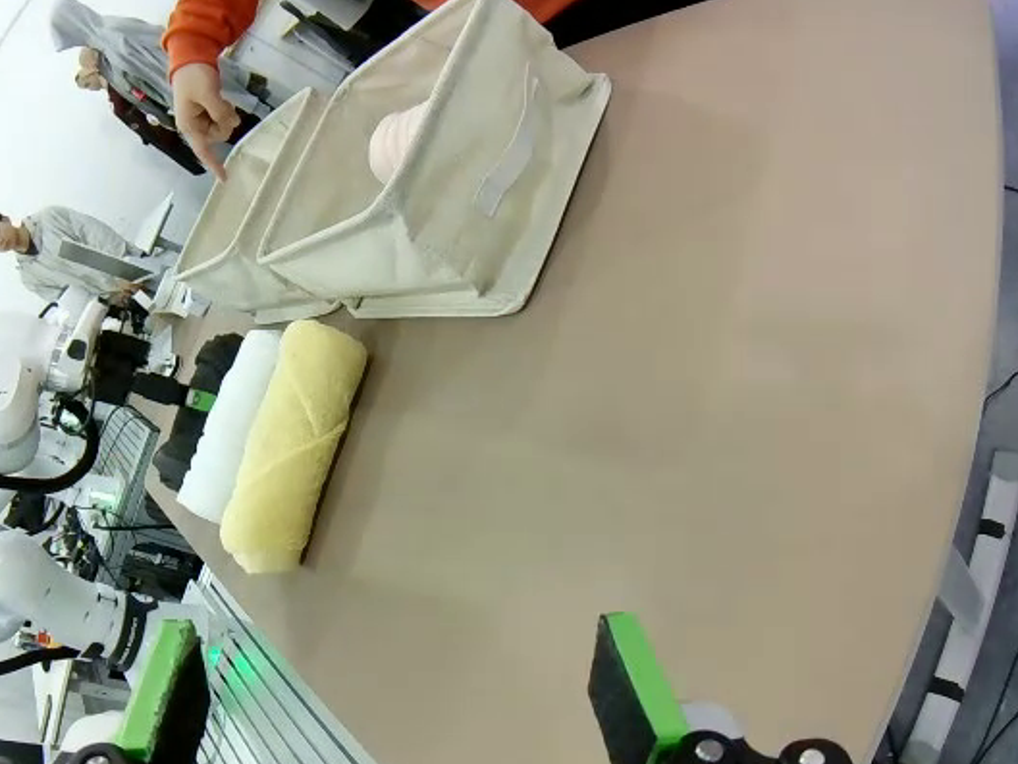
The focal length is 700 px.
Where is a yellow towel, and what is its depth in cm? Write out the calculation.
Pixel: (303, 413)
Edge pixels: (250, 572), (331, 329)
Apparent size = √((331 − 250)² + (572 − 329)²) = 256 px
Actual size ≈ 22.1 cm
Distance = focal length × actual size / apparent size = 700 × 22.1 / 256 = 60.4 cm
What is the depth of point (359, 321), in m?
0.685
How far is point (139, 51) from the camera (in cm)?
208.7
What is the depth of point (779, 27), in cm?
35.4
